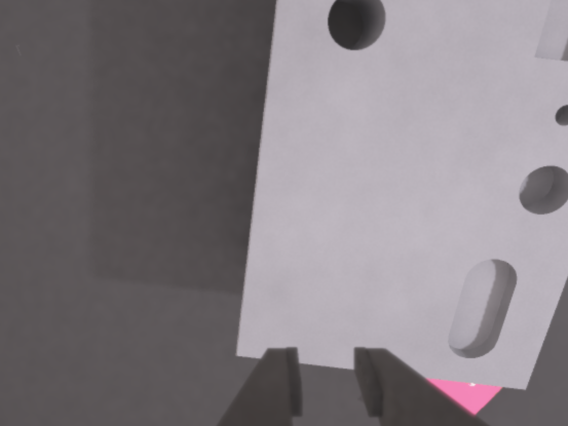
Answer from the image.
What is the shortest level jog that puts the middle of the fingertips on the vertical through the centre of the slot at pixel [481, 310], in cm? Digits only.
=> 7.5
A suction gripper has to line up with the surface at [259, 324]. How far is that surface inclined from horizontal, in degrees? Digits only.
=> 0
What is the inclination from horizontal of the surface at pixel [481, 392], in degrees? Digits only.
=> 0
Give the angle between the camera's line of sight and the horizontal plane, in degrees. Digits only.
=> 69
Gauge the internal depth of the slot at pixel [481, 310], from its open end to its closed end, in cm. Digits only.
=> 0.5
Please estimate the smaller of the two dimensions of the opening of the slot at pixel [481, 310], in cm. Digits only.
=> 1.9
